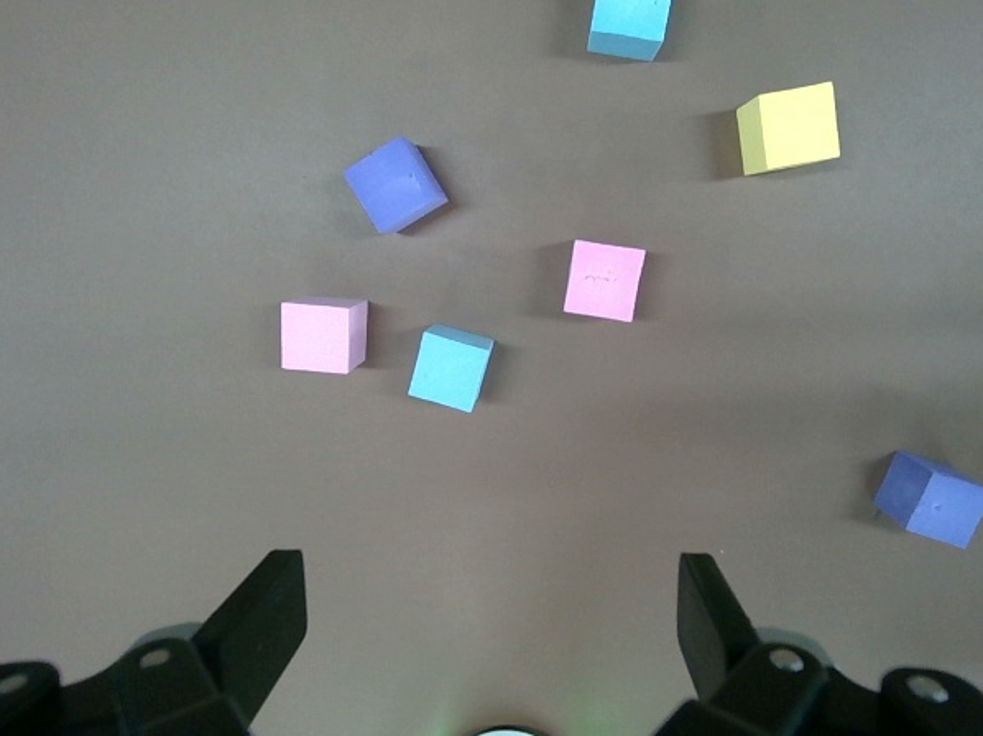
If this photo were mirrored horizontally, which would appear on the right, the pink block at pixel (323, 329) or the small pink matte foam cube at pixel (604, 271)?
the pink block
Would you be wrong to say the pink block at pixel (323, 329) is in neither the centre nor the right of the picture?
no
